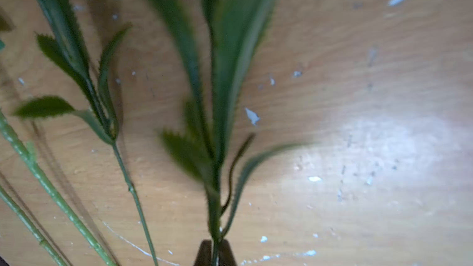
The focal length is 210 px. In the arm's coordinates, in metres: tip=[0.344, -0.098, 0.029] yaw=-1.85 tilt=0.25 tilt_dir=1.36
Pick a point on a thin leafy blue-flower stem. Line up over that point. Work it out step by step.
Thin leafy blue-flower stem: at (213, 213)
Where the gripper would land: (219, 214)
Gap right in the picture ~ -0.004 m
Gap up in the picture ~ -0.001 m
Picture right, in the arm's axes = (cos(yaw), sin(yaw)) = (cos(-1.85), sin(-1.85)) = (-0.276, -0.961)
Picture up, in the arm's axes = (-sin(yaw), cos(yaw)) = (0.961, -0.276)
Move = gap right * picture right + gap up * picture up = -0.004 * (-0.276, -0.961) + (-0.001) * (0.961, -0.276) = (0.000, 0.004) m
New position = tip + move = (0.344, -0.098) + (0.000, 0.004) = (0.344, -0.094) m
Length of the move = sqrt(0.000**2 + 0.004**2) = 0.004 m
Lined up to begin with (within 0.02 m)? 0.004 < 0.02, so yes
